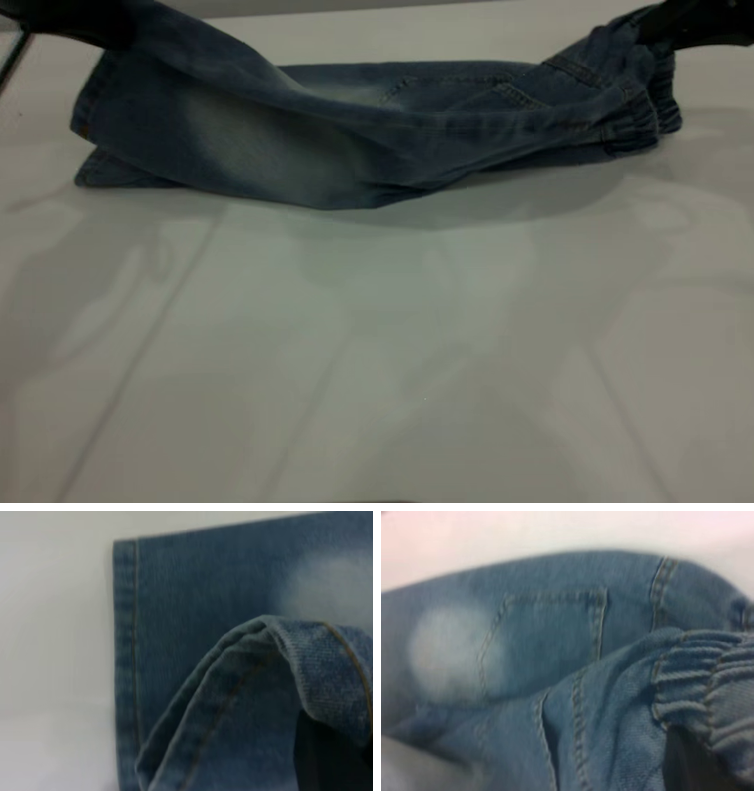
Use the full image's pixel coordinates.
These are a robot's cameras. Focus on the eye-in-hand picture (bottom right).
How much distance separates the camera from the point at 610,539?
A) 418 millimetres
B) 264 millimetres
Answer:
B
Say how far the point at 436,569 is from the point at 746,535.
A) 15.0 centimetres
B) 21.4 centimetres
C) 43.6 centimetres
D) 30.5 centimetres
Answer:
D
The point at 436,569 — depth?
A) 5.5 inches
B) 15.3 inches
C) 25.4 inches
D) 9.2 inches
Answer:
B
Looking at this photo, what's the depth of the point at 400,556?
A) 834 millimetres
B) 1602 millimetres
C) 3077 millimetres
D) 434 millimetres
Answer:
D
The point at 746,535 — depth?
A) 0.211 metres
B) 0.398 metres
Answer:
A
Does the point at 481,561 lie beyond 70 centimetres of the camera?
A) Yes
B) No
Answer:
B
